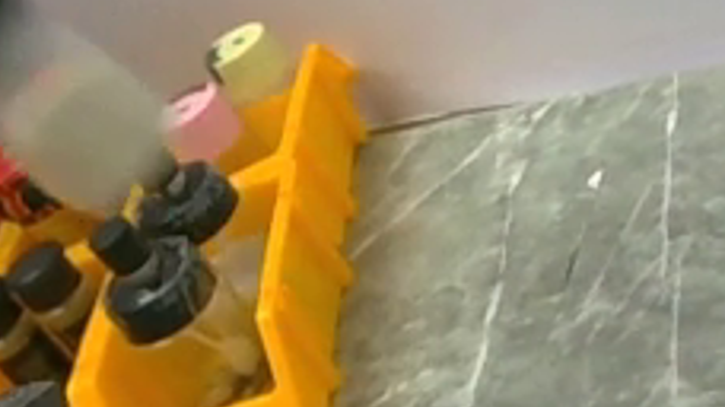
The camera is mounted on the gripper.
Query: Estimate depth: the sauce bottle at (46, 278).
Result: 734 millimeters
